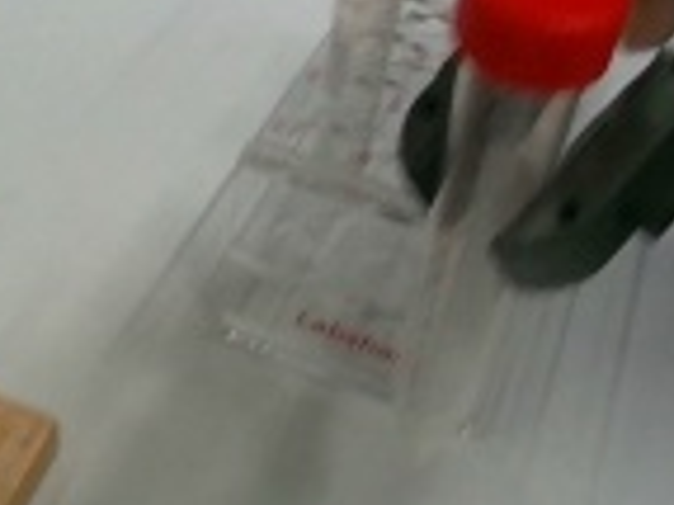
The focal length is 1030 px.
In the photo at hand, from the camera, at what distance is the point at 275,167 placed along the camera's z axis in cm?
25.1

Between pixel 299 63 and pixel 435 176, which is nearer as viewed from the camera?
pixel 435 176

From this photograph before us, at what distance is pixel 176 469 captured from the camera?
270 millimetres

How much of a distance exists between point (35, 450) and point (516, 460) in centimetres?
12.9

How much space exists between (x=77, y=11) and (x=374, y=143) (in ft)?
0.616

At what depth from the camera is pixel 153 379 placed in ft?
0.943

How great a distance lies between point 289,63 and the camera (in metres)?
0.394

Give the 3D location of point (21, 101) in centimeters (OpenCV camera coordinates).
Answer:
(-11.4, -5.4, 35.6)

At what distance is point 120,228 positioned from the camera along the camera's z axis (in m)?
0.323

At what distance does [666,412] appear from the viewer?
0.309m

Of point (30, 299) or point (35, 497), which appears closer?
point (35, 497)

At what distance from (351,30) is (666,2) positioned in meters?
0.082

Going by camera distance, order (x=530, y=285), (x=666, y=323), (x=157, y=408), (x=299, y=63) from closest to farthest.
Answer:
(x=530, y=285) → (x=157, y=408) → (x=666, y=323) → (x=299, y=63)

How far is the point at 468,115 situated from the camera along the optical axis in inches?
5.50

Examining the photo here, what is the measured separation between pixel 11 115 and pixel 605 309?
0.210 m

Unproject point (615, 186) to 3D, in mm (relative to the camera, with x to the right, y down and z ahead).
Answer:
(39, -10, 148)

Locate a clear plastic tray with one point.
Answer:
(360, 257)

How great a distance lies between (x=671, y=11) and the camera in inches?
7.96
